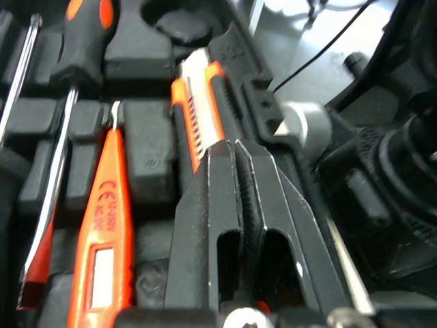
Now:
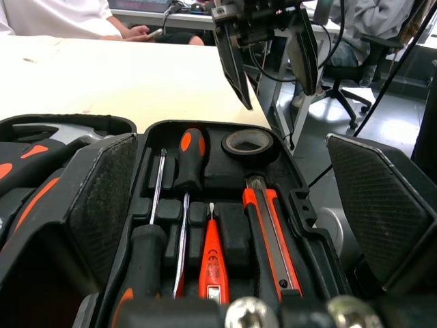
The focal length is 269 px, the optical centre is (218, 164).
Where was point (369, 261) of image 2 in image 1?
on the gripper
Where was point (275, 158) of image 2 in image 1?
[223, 30]
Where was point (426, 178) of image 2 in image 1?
on the gripper
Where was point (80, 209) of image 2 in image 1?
on the gripper
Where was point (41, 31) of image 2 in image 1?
out of view
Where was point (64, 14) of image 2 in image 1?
out of view
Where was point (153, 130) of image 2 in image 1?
out of view
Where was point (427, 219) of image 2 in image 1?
on the gripper
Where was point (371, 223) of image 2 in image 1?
on the gripper
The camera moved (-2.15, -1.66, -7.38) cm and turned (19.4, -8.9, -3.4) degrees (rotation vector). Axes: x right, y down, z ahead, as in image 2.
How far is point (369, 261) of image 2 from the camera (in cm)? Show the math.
Match in image 1: it moves with the camera, so can't triangulate
Depth by eye ≈ 7.4 cm
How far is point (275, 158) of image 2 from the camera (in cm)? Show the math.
Match in image 1: (223, 30)
Lens distortion: small
Corrected for the turn = (223, 30) rotated by (-19.4, 8.9, 3.4) degrees = (268, 131)
Shift in y = 131 − 158 = -27 px
Pixels from centre = 131 − 164 = -33 px
Depth = (focal length × move down − pixels from centre × move ahead) / shift = (269 × (-1.66) − (-33) × (-7.38)) / (-27) = (-446.54 − 243.54) / (-27) = -690.08 / (-27) = 25.6 cm
